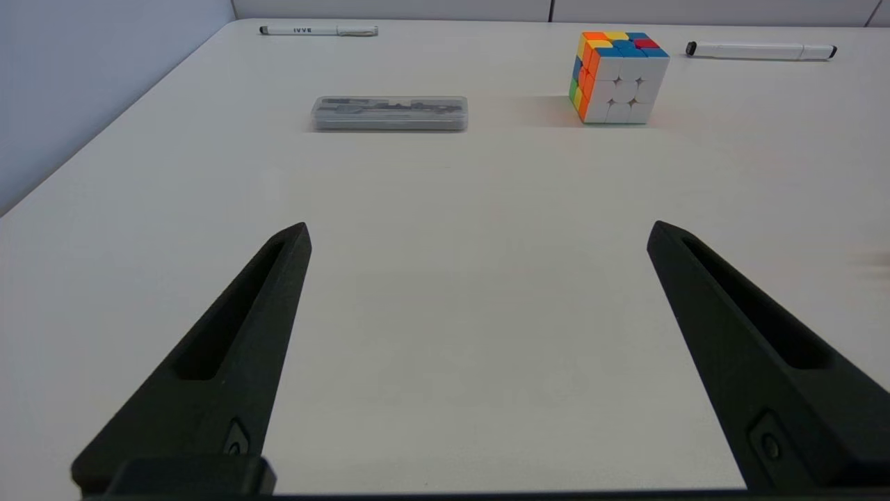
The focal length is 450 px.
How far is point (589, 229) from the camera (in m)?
0.272
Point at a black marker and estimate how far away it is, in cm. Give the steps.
Location: (760, 51)
Edges: (685, 49), (834, 53)
Apparent size = √((834 − 685)² + (53 − 49)²) = 149 px
Real size ≈ 15.7 cm
Distance from the camera = focal length × real size / apparent size = 450 × 15.7 / 149 = 47.4 cm
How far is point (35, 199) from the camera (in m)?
0.293
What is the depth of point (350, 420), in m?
0.182
